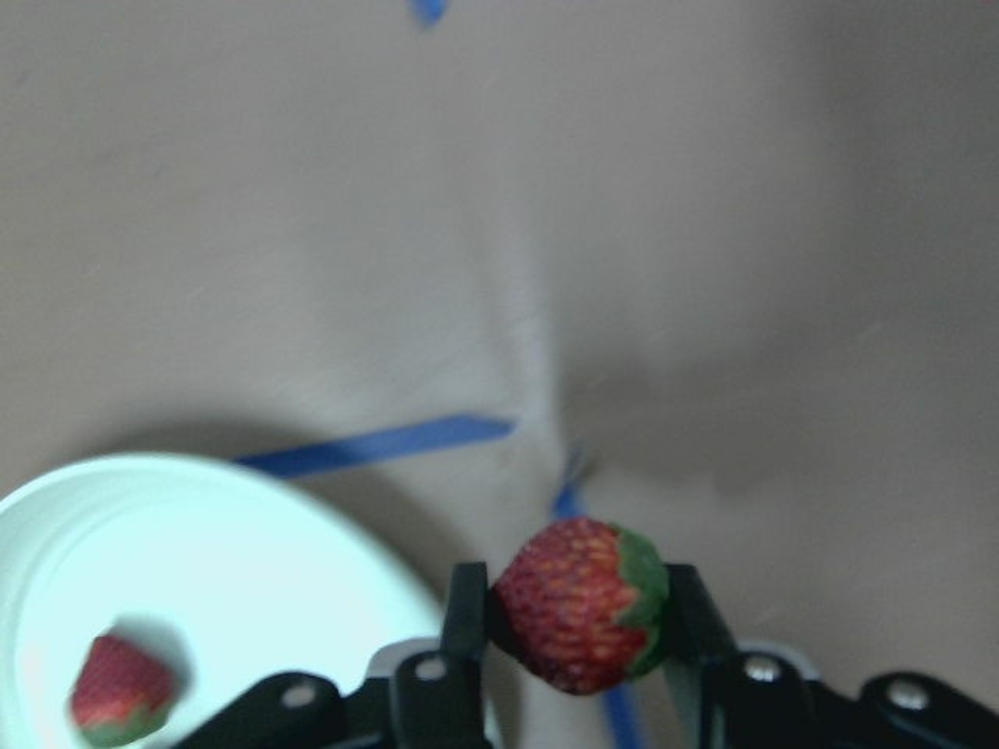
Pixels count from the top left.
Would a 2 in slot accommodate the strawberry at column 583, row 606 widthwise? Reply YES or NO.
YES.
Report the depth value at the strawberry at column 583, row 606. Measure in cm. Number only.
13
